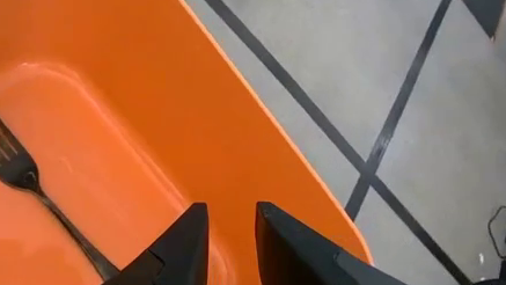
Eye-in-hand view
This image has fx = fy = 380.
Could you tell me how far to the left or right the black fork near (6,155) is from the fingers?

left by 13.8 centimeters

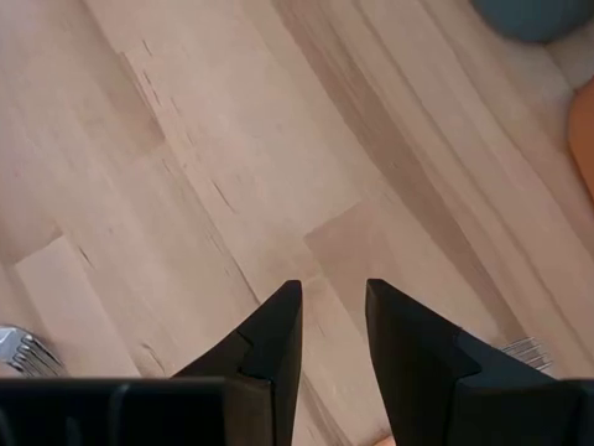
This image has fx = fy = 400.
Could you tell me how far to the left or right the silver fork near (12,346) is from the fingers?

left by 20.1 centimeters

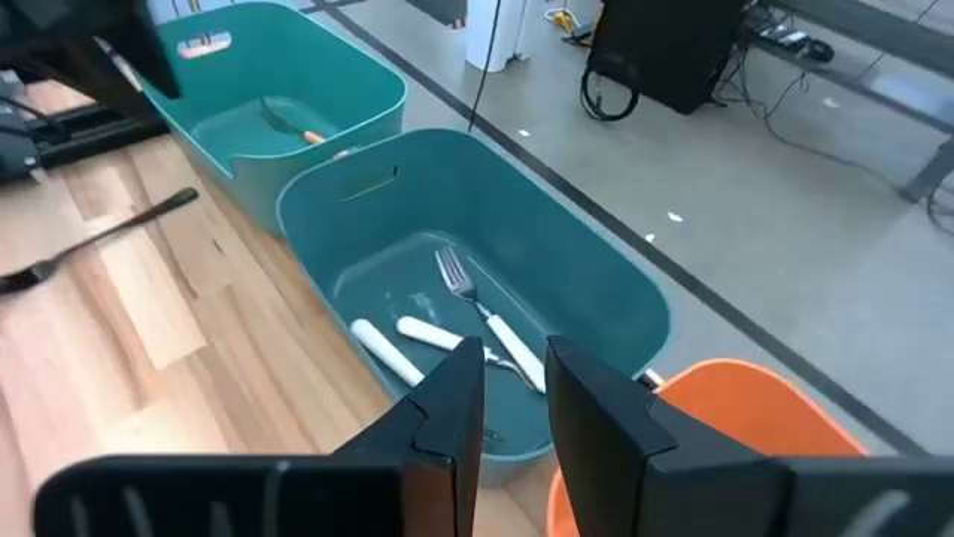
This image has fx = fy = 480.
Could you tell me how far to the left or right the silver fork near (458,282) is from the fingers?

left by 2.6 centimeters

